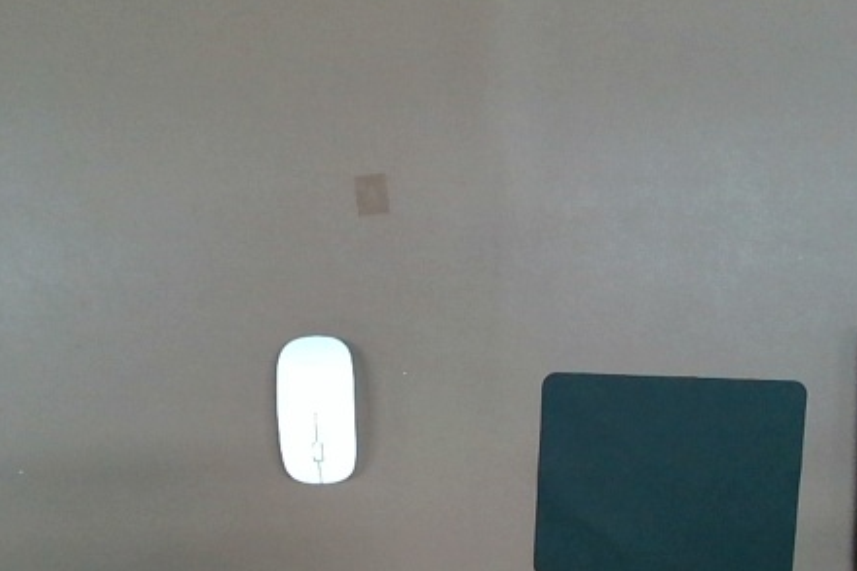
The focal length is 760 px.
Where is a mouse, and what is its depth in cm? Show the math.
Pixel: (314, 388)
Endpoints: (316, 336), (316, 484)
Size in pixels = 484 - 336 = 148 px
Actual size ≈ 11.4 cm
Depth = focal length · actual size / size in pixels = 760 · 11.4 / 148 = 58.5 cm
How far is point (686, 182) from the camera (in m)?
0.57
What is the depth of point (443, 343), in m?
0.58
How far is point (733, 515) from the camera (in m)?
0.59
